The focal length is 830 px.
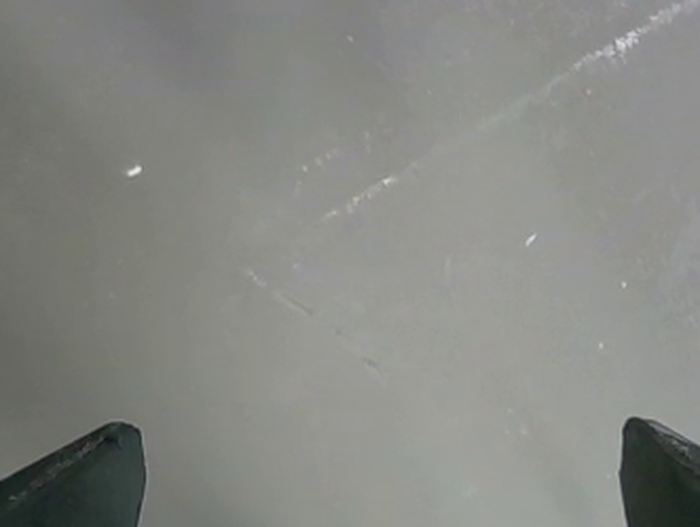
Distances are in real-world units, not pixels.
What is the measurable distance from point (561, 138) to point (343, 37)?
7.2 cm

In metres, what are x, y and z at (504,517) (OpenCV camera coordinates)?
(0.059, 0.097, 0.308)

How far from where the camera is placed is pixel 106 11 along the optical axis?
20.8 centimetres

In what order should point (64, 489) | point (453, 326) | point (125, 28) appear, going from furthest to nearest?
point (453, 326), point (125, 28), point (64, 489)

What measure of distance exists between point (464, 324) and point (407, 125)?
0.069 meters

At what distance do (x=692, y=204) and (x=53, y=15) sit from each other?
0.642ft

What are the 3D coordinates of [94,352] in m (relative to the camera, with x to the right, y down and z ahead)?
(-0.076, 0.026, 0.245)

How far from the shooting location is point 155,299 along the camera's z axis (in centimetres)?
24.2

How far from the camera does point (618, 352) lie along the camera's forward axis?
285 mm

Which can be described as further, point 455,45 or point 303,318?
point 303,318

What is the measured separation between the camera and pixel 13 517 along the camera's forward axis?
9.8cm

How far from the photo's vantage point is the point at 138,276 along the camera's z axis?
238 mm

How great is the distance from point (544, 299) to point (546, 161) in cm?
4.7

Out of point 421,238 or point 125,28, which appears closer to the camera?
point 125,28

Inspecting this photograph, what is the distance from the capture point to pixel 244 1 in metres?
0.214

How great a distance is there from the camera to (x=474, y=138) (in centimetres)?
24.1

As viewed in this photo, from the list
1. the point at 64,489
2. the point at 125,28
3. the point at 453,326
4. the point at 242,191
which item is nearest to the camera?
the point at 64,489

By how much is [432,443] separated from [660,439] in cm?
16.3

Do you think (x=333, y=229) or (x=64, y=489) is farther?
(x=333, y=229)

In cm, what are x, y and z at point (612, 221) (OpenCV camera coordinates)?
(8.3, -1.3, 26.2)

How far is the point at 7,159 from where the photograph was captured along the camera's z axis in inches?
8.57

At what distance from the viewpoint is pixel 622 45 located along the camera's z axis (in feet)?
0.782
